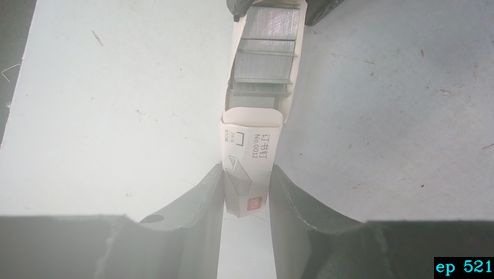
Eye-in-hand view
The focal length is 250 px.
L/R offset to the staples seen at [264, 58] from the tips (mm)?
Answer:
8 mm to the right.
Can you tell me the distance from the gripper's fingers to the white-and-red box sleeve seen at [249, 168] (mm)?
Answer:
Around 23 mm.
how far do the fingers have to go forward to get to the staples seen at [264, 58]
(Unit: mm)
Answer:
Around 15 mm.
